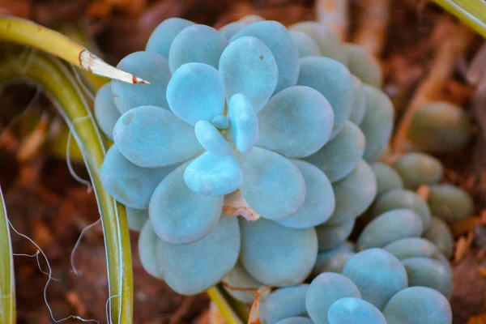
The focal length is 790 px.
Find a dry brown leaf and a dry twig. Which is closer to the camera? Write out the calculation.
Dry brown leaf: pixel (464, 225), depth ~ 25.8 cm
Dry twig: pixel (433, 80), depth ~ 30.4 cm
Compare the depths: 25.8 < 30.4
Closer to the camera: dry brown leaf
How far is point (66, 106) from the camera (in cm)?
23.1
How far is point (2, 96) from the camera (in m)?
0.27
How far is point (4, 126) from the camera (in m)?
0.28
